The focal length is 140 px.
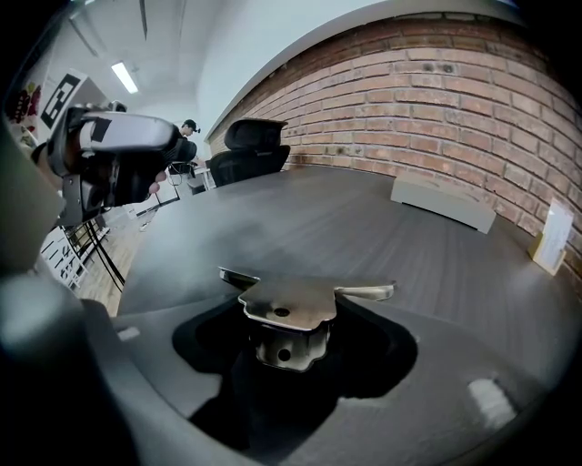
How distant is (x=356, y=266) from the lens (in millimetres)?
137

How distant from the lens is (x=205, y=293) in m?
0.12

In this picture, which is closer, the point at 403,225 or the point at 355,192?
the point at 403,225

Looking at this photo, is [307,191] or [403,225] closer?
[403,225]

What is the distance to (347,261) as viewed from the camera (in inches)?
5.68

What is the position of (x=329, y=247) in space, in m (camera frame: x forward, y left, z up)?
(0.168, -0.049, -0.022)

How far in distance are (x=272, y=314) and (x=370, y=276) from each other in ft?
0.35

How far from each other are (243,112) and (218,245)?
163.8 cm

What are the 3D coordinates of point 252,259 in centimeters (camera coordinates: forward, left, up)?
(16.0, 4.6, -3.7)

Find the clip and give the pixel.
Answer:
[289,307]

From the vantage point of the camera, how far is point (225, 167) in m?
0.58

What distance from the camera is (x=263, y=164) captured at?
699 millimetres

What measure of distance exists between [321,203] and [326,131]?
0.57m

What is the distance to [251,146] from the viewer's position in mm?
591

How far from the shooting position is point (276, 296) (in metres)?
0.08

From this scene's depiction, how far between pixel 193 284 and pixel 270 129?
2.210 feet

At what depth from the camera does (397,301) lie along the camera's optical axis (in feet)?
0.31

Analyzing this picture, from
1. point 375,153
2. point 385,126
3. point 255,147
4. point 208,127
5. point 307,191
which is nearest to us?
point 307,191
